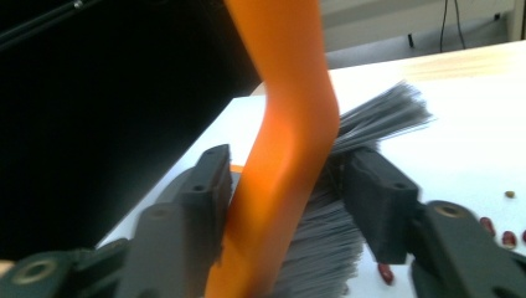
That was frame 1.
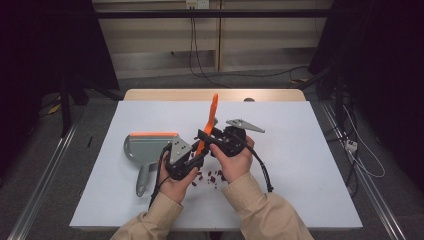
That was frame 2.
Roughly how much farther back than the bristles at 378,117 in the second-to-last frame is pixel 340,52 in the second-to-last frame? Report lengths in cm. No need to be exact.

approx. 189 cm

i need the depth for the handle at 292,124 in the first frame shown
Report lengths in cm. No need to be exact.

approx. 8 cm

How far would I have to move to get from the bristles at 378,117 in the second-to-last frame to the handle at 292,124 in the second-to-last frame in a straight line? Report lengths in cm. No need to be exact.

approx. 3 cm

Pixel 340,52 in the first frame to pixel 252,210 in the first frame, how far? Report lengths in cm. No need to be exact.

approx. 211 cm

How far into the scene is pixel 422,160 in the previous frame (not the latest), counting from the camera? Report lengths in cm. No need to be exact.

approx. 25 cm

